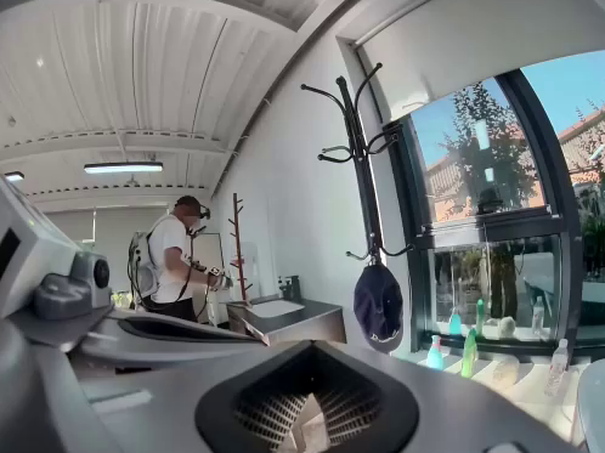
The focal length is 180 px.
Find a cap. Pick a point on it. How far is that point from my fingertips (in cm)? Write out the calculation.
Where the fingertips would meet: pixel (302, 339), depth ≈ 10.7 cm
Cap: pixel (377, 292), depth ≈ 40.6 cm
Forward = object depth − fingertip depth = 40.6 − 10.7 = 29.9 cm
Right of the fingertips ≈ 15.4 cm
Down from the fingertips ≈ 3.7 cm
Total distance = √(forward² + right² + down²) = √(29.9² + 15.4² + 3.7²) = 33.8 cm
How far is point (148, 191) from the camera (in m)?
3.133
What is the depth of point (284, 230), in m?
1.429
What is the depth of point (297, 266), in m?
1.329
